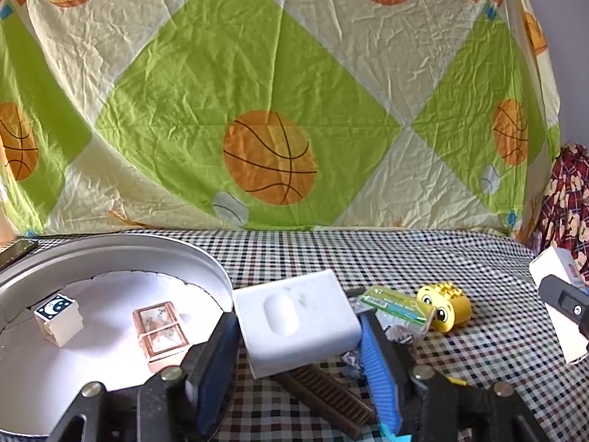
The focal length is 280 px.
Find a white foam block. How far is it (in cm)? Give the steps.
Location: (296, 322)
Edge pixels: (242, 335), (350, 306)
Span in pixels = sqrt((350 - 242)**2 + (335 - 306)**2) = 112 px
Physical span ~ 4.5 cm
Distance = focal length * physical span / span in pixels = 280 * 4.5 / 112 = 11.2 cm
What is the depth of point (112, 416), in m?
0.06
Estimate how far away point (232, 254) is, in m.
0.41
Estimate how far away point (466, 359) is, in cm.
22.4
